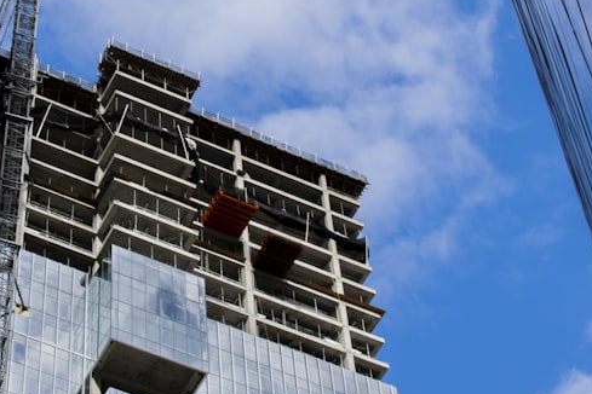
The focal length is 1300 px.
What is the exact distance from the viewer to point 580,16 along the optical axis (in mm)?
12709

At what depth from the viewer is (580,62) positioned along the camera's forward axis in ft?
48.2

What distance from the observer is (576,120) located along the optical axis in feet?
64.1

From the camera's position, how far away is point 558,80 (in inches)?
812
